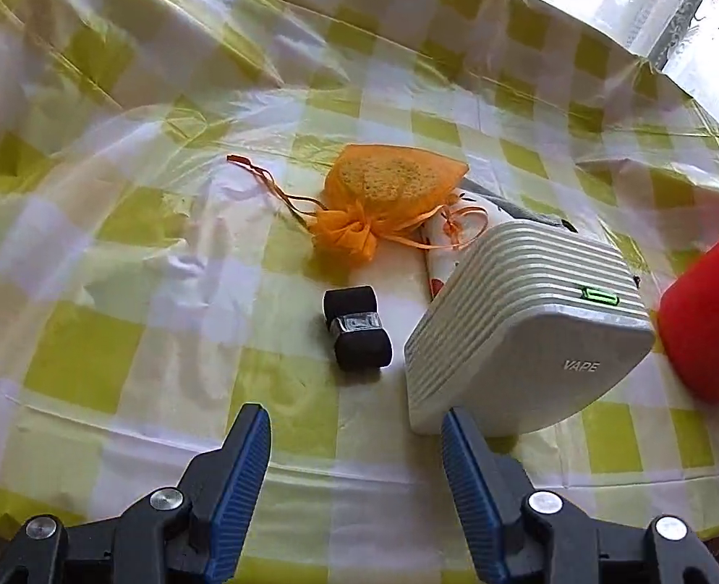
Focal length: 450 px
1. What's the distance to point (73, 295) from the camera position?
0.218 m
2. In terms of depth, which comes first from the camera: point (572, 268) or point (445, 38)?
Point (572, 268)
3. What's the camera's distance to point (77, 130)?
0.266 m
